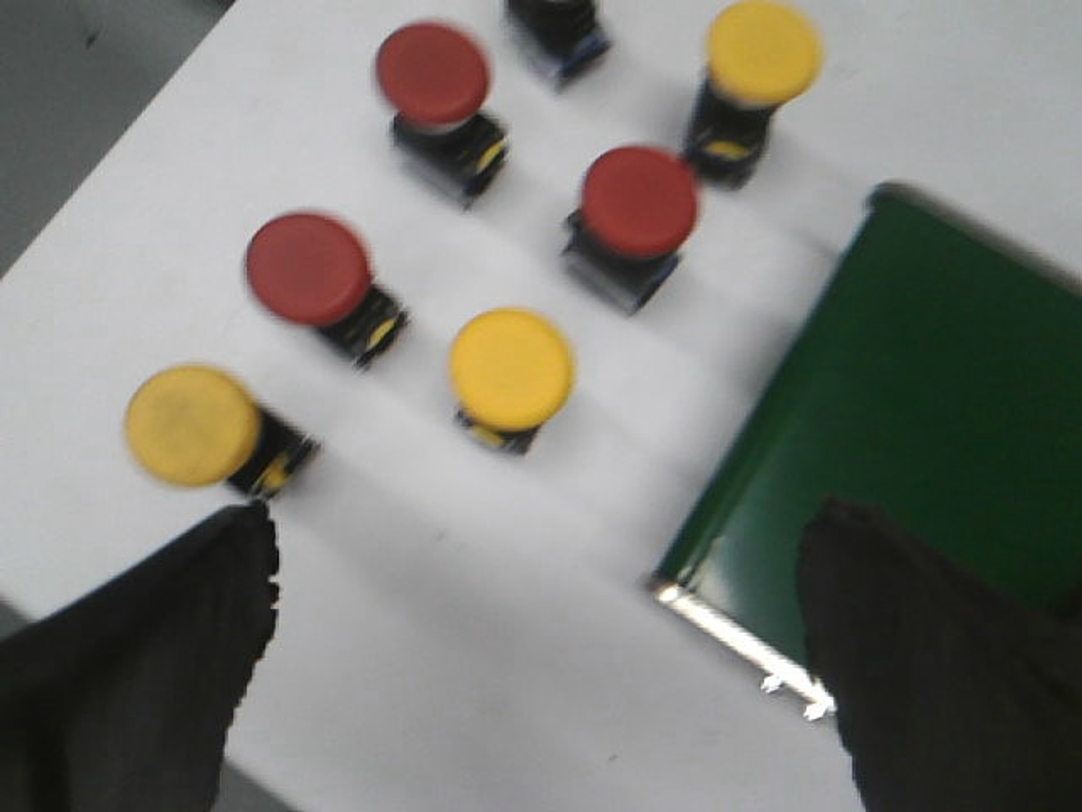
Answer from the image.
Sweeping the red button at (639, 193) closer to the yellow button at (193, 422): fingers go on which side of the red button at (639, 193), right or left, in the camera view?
Right.

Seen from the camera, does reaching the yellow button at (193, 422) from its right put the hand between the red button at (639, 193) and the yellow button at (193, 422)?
Yes.

